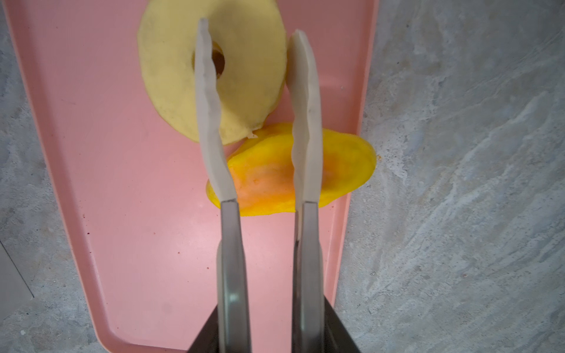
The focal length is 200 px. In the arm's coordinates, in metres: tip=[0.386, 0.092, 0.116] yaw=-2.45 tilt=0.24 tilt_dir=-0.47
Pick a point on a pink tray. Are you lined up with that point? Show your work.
Pink tray: pixel (137, 214)
Spot straight below the gripper: (280, 222)
Offset right in the picture: about -0.141 m
Offset up in the picture: about 0.004 m
Picture right, in the arm's axes = (cos(yaw), sin(yaw)) = (cos(-2.45), sin(-2.45)) = (-0.770, -0.638)
Picture up, in the arm's axes = (-sin(yaw), cos(yaw)) = (0.638, -0.770)
Move = offset right * picture right + offset up * picture up = -0.141 * (-0.770, -0.638) + 0.004 * (0.638, -0.770) = (0.111, 0.087) m
New position = tip + move = (0.386, 0.092) + (0.111, 0.087) = (0.497, 0.179) m
Length of the move = sqrt(0.111^2 + 0.087^2) = 0.141 m
Lined up (within 0.02 m)? 0.141 >= 0.02, so no
